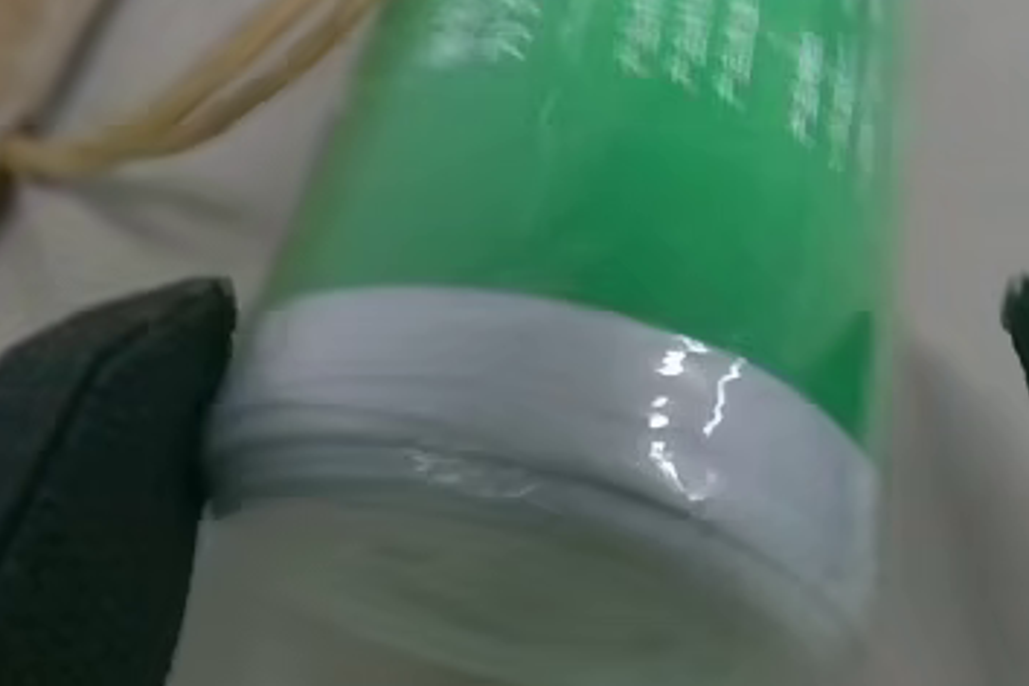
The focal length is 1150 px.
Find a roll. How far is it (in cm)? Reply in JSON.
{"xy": [550, 417], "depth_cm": 7.2}
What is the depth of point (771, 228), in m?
0.08
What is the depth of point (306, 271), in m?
0.08
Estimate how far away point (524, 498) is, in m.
0.07
